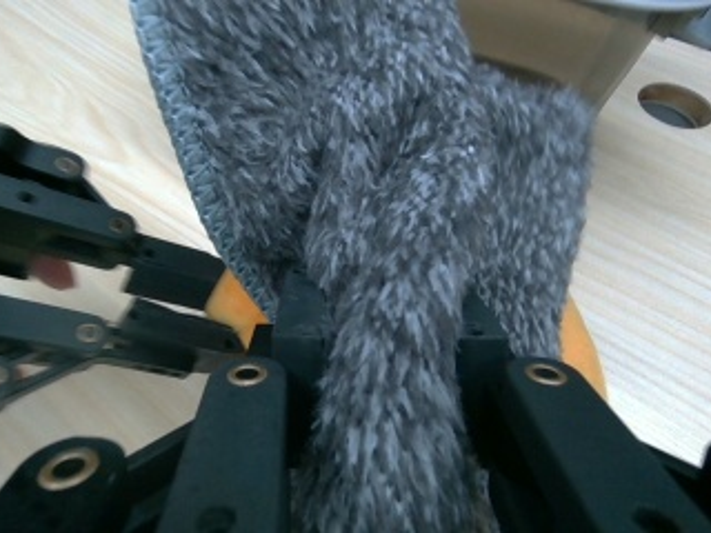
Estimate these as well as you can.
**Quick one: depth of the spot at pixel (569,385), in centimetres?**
Approx. 7.1 cm

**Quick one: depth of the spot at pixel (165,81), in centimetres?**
Approx. 9.3 cm

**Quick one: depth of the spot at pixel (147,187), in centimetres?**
Approx. 28.0 cm

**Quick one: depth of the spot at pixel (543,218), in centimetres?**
Approx. 12.4 cm

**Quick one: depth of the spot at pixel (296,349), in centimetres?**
Approx. 7.7 cm

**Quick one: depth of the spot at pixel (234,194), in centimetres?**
Approx. 9.8 cm

